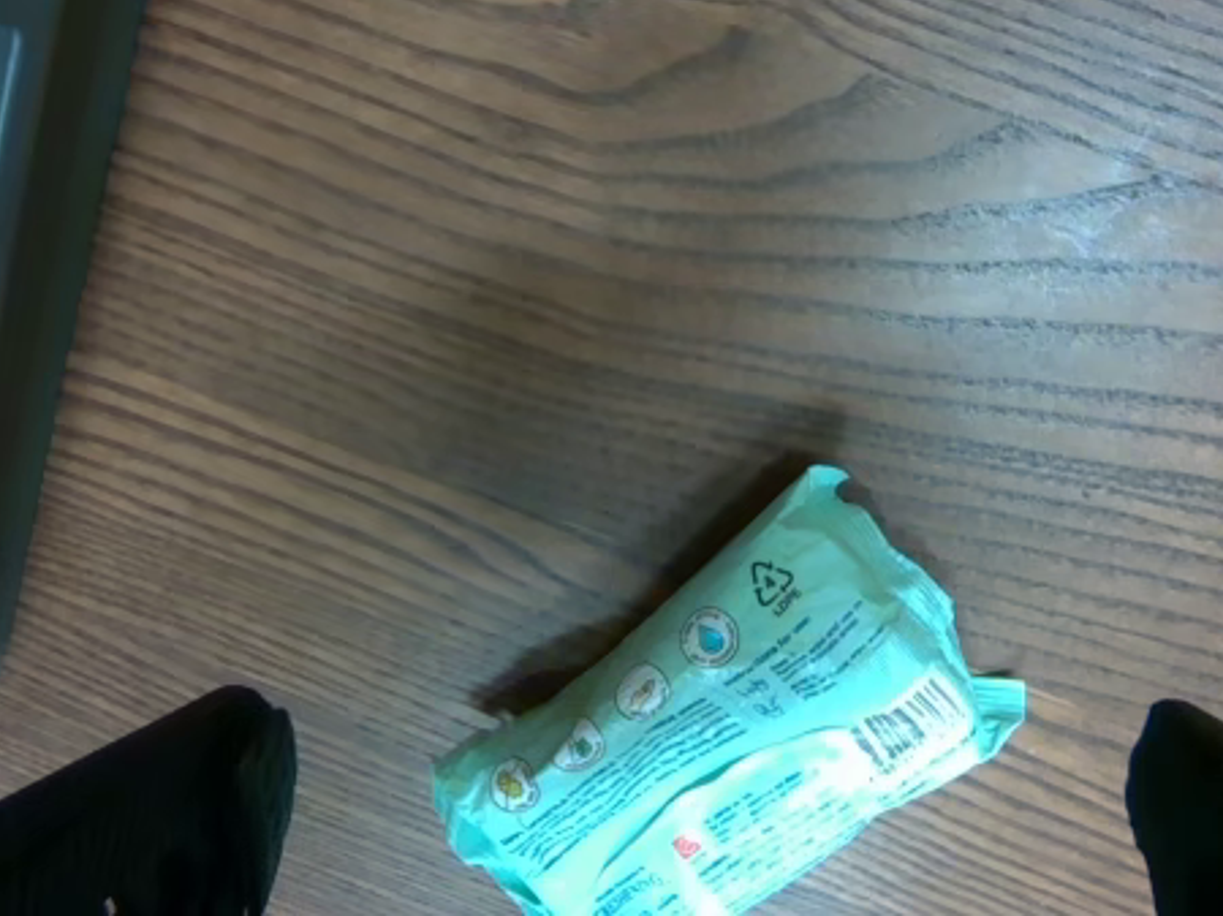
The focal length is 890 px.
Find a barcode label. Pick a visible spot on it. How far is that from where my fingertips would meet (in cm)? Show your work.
Where the fingertips would meet: at (693, 741), depth ≈ 9.5 cm
Barcode label: at (909, 735), depth ≈ 19.7 cm
Ahead = object depth − fingertip depth = 19.7 − 9.5 = 10.2 cm
Right of the fingertips ≈ 4.7 cm
Down from the fingertips ≈ 3.5 cm
Distance = √(ahead² + right² + down²) = √(10.2² + 4.7² + 3.5²) = 11.8 cm
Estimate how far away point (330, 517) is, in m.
0.223
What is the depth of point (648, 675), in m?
0.190
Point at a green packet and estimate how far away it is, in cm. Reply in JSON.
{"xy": [784, 708], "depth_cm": 19.3}
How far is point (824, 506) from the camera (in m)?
0.194
